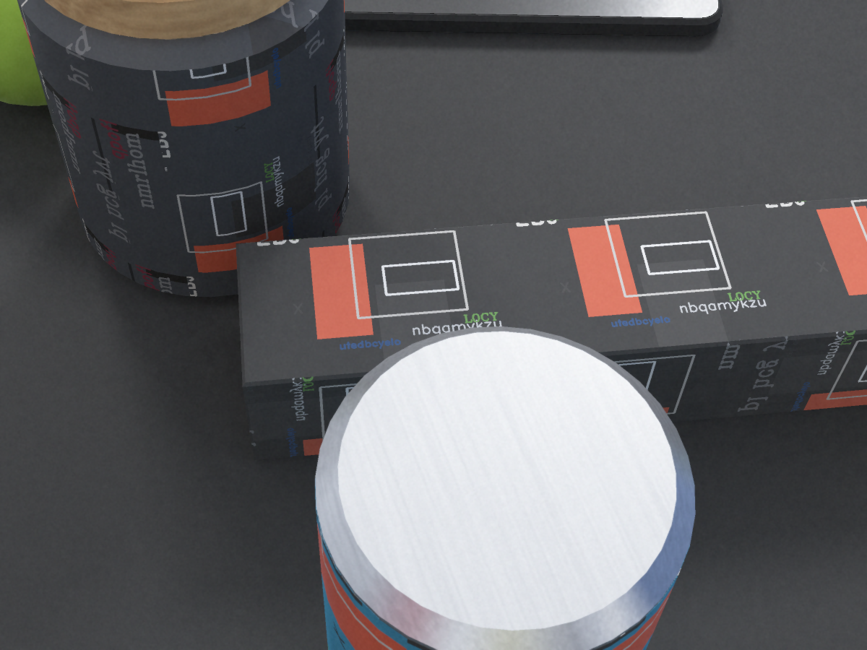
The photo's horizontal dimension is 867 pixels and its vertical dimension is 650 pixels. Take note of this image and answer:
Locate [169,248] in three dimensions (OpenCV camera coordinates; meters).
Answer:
(-0.075, -0.022, 0.369)

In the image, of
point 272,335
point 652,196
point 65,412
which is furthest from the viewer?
point 652,196

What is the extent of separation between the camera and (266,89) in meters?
0.329

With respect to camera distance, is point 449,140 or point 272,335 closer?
point 272,335

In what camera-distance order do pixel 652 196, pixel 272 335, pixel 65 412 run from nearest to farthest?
pixel 272 335 < pixel 65 412 < pixel 652 196

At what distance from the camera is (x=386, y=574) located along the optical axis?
21.2cm

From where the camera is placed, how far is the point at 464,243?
36.0 cm

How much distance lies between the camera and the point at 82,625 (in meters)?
0.333

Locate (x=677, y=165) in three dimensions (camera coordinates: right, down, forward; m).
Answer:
(0.081, -0.053, 0.432)

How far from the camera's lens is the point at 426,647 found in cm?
21.0

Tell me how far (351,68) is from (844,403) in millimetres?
200

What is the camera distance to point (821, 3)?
48.1cm

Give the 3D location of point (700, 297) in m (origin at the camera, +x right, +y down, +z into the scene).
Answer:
(0.072, -0.007, 0.351)

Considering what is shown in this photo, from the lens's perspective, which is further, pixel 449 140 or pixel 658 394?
pixel 449 140

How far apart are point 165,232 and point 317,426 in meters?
0.070

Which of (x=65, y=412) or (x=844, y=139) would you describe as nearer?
(x=65, y=412)

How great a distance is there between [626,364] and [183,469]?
124 mm

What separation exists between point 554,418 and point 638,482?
0.061ft

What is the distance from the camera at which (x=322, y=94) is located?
0.350 m

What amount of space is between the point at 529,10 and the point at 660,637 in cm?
23.0

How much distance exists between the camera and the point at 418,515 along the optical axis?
0.218 meters

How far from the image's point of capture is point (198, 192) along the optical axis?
34.9cm

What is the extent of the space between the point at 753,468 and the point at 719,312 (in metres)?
0.049
